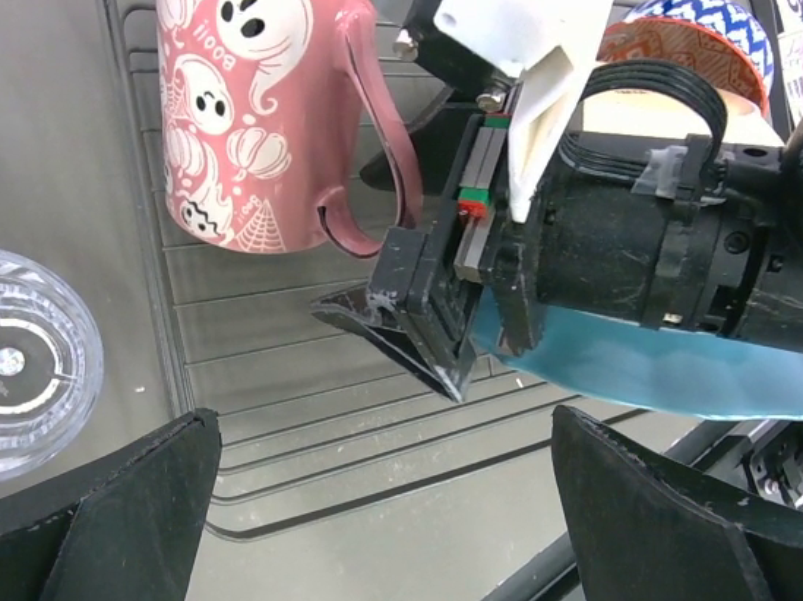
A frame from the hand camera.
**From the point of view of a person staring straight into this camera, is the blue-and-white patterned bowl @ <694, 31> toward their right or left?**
Left

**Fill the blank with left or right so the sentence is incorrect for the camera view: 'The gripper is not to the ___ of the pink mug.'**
Right

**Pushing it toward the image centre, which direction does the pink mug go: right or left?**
Right

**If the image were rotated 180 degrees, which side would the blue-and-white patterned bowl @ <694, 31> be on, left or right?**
Left

